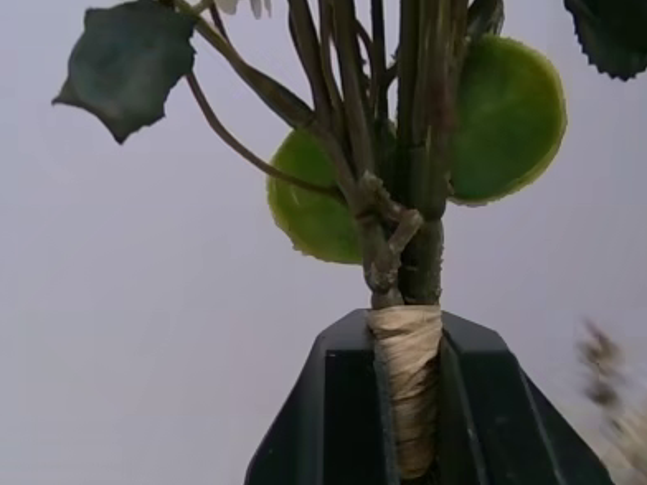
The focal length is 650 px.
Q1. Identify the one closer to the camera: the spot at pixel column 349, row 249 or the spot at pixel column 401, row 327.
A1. The spot at pixel column 401, row 327.

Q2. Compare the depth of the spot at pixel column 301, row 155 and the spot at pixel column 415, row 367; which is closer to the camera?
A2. The spot at pixel column 415, row 367.

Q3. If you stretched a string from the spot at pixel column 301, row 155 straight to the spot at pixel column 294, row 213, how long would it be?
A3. 1.0 centimeters.

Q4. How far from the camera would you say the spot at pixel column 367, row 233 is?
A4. 9.3 centimeters.

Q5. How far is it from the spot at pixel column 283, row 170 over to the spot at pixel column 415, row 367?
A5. 4.3 centimeters.

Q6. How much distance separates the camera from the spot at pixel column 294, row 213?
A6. 11.2 centimeters.

